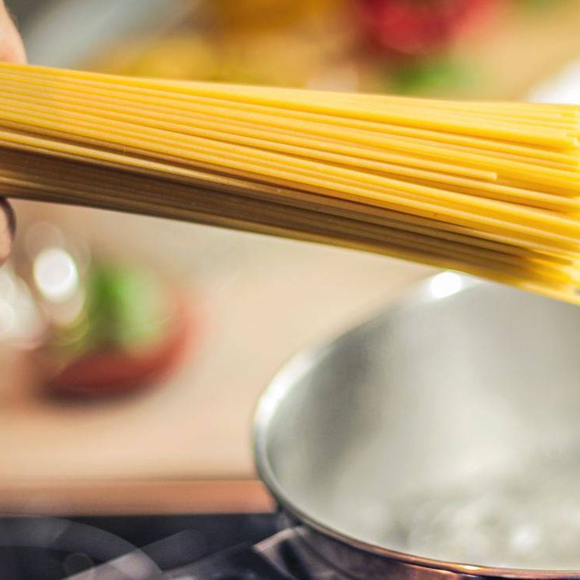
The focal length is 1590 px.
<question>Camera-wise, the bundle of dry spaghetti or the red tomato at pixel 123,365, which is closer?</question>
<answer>The bundle of dry spaghetti</answer>
